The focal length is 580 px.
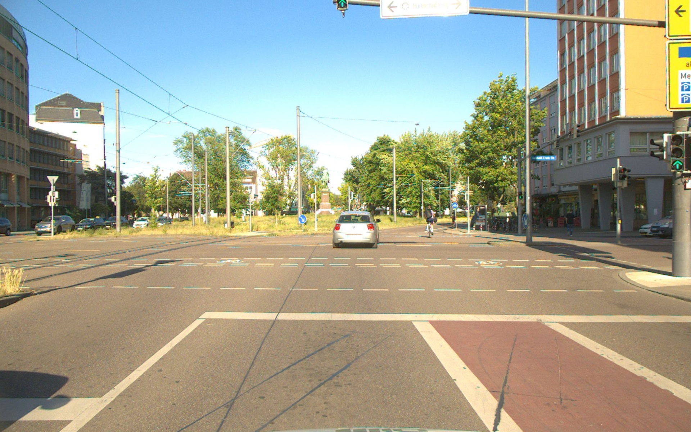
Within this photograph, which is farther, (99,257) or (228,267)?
(99,257)

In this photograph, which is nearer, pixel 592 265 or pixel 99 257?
pixel 592 265

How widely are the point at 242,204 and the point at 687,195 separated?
1755 inches

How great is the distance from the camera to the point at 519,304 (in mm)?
9677

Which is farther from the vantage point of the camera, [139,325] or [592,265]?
[592,265]

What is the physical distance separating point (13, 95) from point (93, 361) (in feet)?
258

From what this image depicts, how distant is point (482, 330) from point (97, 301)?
621 cm

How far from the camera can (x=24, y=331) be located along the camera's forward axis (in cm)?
717

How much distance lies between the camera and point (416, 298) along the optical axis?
10.1 m

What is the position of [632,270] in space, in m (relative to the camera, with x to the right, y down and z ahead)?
(7.06, 1.39, 14.56)

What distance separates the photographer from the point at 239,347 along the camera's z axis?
6.57 meters

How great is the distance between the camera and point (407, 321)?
8171 mm

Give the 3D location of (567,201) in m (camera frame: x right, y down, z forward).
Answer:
(27.31, -1.35, 73.48)

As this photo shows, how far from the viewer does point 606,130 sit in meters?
45.4

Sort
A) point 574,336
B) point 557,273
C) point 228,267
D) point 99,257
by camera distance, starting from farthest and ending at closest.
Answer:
point 99,257, point 228,267, point 557,273, point 574,336

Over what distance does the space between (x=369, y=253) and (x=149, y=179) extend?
3791 centimetres

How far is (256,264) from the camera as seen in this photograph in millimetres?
15914

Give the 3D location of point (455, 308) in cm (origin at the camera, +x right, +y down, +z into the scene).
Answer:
(163, 144, 910)

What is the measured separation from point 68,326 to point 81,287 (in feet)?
13.5

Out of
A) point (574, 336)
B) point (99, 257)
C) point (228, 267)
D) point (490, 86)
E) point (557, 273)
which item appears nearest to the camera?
point (574, 336)

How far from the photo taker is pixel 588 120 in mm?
49518

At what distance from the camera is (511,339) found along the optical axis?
23.3 feet

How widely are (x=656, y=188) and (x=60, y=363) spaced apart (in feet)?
150
